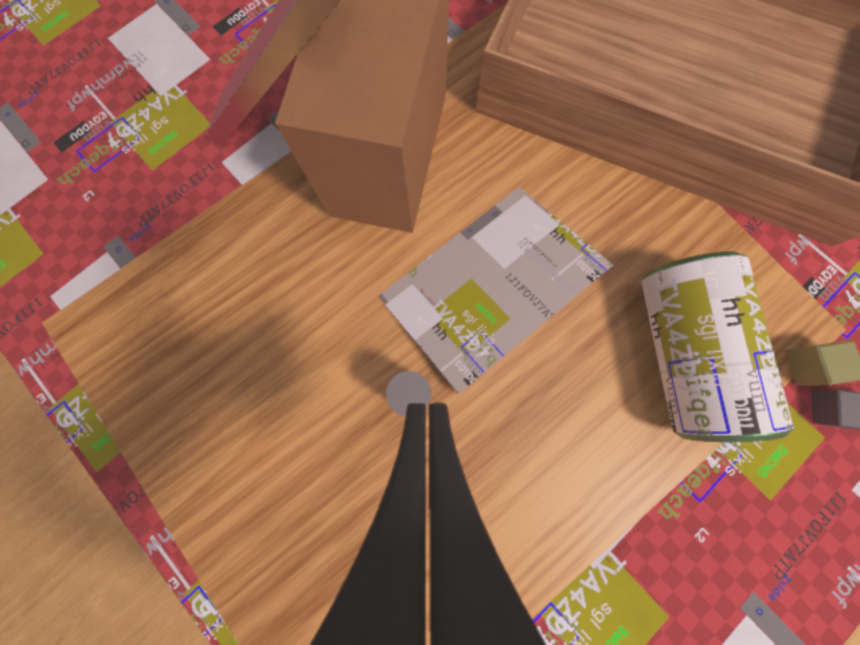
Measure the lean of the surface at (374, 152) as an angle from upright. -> 0°
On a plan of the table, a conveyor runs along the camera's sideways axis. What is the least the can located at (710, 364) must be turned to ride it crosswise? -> 2°
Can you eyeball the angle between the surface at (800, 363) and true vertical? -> 0°
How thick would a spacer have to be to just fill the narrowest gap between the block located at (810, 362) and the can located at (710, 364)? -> 4.8 centimeters
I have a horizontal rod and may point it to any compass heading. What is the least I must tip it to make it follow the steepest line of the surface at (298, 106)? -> 0°
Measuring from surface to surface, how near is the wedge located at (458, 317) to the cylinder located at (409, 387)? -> 1.3 centimeters
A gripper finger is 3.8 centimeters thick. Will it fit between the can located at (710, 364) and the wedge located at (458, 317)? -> no
